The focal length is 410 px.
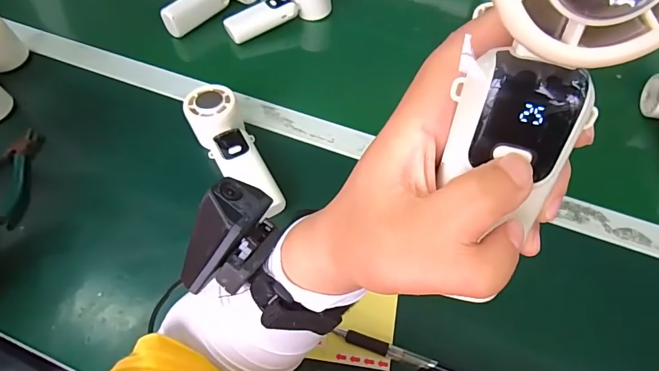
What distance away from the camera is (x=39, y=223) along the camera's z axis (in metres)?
0.47

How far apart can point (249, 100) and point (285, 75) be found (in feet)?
0.66

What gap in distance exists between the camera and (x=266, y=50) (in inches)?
25.55

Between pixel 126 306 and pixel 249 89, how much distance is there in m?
0.42

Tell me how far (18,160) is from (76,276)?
0.527 ft

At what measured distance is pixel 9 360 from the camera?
565 mm

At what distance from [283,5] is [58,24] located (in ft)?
5.20

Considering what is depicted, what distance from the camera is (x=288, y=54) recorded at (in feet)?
2.29

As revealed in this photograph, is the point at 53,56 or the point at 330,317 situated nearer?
the point at 330,317

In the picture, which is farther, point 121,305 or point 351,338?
point 121,305

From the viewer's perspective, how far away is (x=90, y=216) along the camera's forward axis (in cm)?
48.4

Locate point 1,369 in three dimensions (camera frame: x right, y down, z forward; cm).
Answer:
(-40.0, 22.6, 55.8)

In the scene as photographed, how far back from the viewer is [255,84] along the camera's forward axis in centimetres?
72.3

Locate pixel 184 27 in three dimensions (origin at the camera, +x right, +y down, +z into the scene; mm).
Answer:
(-206, -229, 624)

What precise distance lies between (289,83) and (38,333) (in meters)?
0.50

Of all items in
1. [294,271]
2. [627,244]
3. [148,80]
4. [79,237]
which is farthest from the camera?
[148,80]

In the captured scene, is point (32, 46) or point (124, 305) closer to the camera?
point (124, 305)

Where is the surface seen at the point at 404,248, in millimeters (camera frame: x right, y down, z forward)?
(25, 21, 135)

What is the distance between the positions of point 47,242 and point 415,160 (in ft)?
1.46

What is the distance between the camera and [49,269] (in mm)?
434

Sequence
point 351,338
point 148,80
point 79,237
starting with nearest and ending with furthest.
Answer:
point 351,338
point 79,237
point 148,80

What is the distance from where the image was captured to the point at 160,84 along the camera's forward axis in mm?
582

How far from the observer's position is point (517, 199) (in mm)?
127
